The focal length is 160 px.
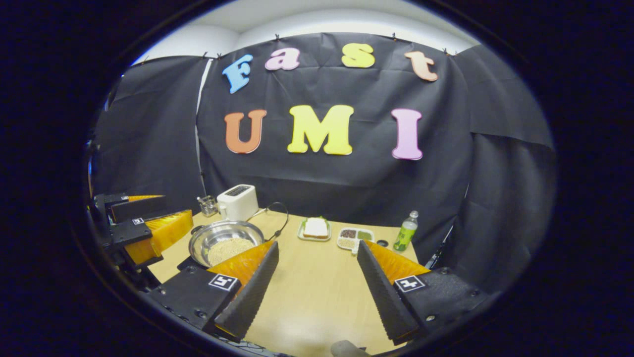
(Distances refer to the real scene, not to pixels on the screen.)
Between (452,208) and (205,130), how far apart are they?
6.021 feet

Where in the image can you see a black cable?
[277,233]

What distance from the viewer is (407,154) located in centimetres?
73.8

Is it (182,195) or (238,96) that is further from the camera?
(238,96)

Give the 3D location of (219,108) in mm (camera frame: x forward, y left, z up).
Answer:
(882, 723, 615)

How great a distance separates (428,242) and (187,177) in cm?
166.2

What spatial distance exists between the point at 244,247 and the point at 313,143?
0.664m

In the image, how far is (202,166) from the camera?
0.977 m

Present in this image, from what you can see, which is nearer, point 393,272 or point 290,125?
point 393,272

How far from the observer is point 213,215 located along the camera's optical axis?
0.722 m

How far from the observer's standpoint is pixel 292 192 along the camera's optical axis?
93.8 centimetres

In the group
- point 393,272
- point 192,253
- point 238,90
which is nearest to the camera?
point 393,272

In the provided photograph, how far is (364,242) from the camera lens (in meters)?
0.138

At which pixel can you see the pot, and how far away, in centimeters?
(223,230), 51.5 centimeters

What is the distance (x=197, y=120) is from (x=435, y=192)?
5.912 ft

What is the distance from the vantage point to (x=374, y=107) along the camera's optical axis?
2.406ft

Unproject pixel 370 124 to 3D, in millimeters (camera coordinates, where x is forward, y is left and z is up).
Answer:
(767, -278, 348)

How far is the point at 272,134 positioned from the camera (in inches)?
34.07

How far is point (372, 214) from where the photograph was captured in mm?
878
